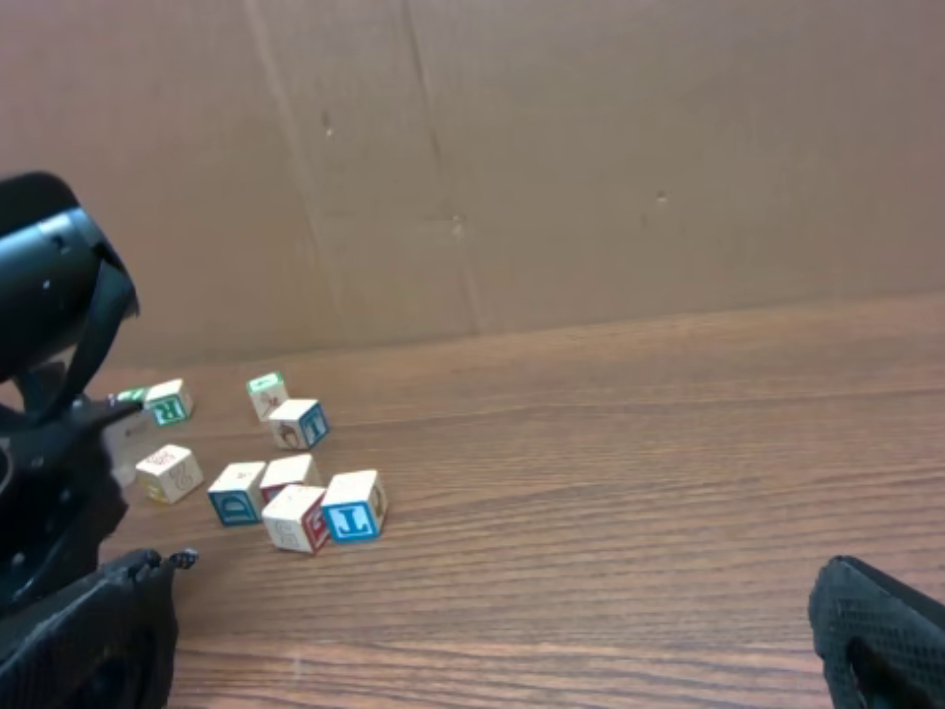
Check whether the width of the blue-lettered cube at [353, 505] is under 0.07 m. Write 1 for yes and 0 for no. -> 1
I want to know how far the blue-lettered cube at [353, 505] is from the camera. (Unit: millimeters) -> 385 mm
